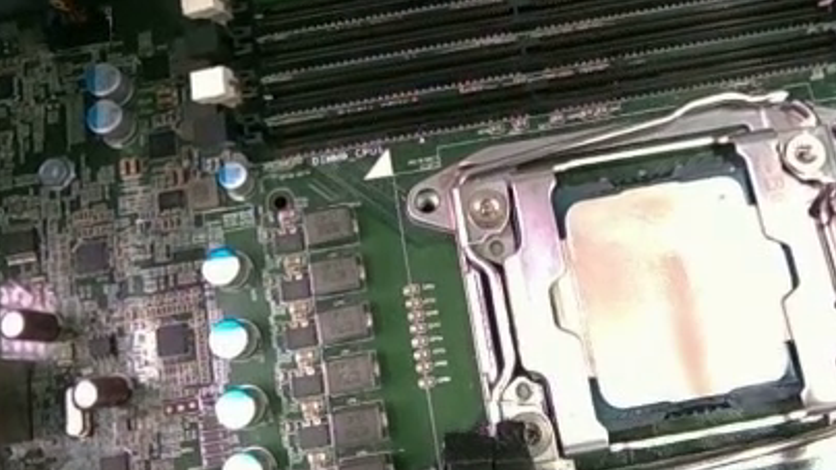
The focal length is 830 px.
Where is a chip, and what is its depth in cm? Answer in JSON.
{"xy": [325, 224], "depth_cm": 17.5}
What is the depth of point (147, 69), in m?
0.192
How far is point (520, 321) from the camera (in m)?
0.169
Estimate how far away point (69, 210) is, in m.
0.183
